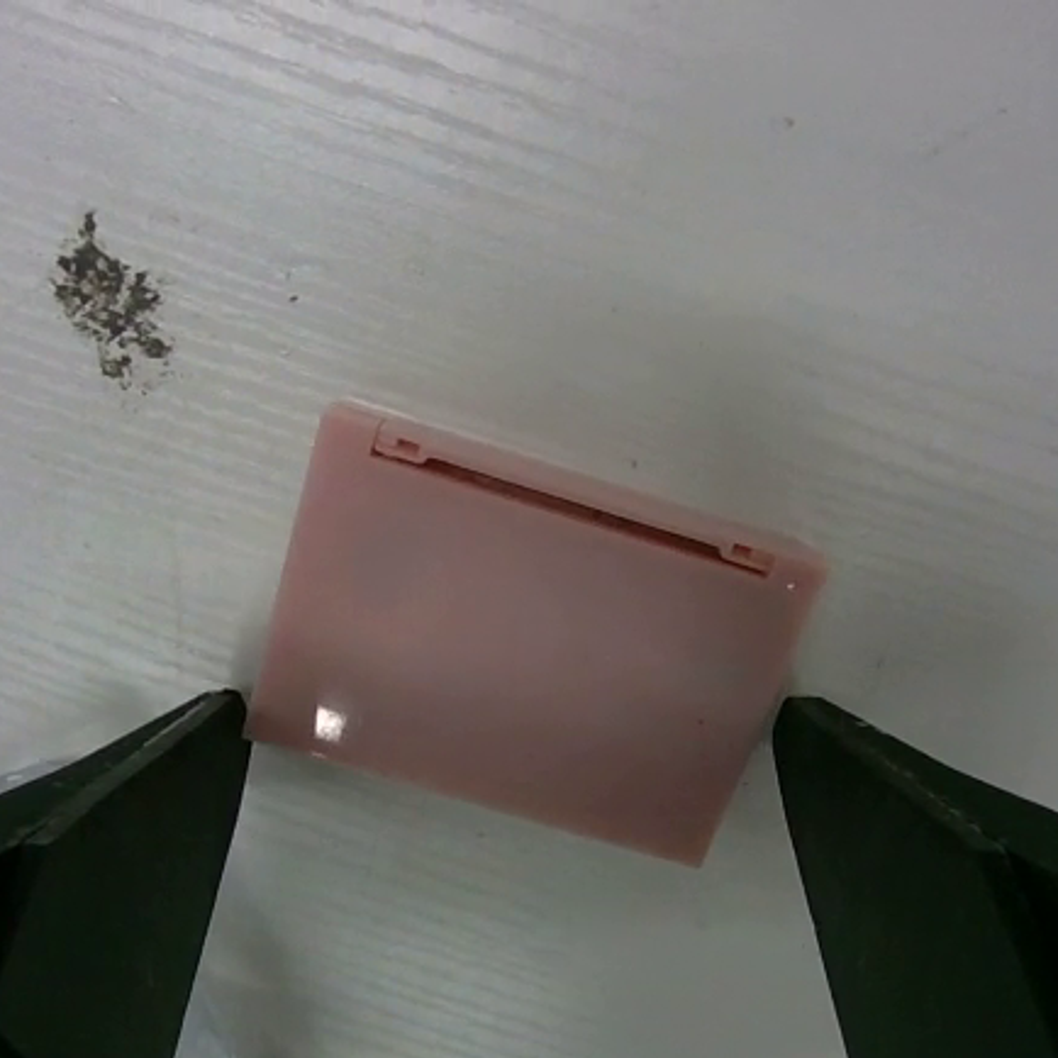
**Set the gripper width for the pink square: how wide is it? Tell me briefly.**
My estimate is 5.4cm.

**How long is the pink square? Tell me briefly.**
Approximately 7.6cm.

